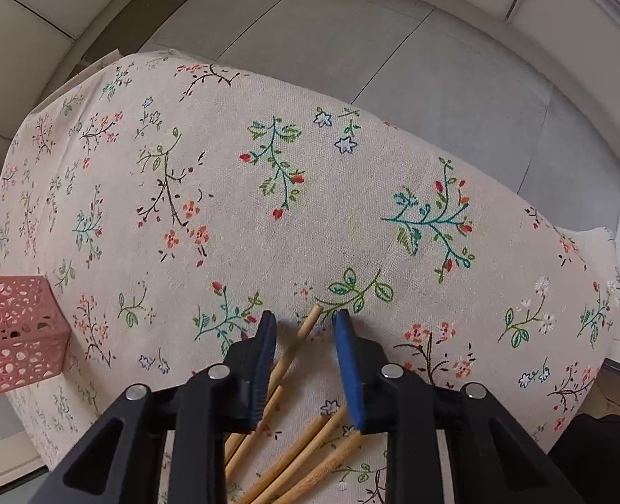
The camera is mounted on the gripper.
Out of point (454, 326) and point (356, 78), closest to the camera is point (454, 326).
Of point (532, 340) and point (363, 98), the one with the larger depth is point (363, 98).
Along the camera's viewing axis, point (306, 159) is thirteen centimetres out.
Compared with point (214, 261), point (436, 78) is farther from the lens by twenty-four centimetres.
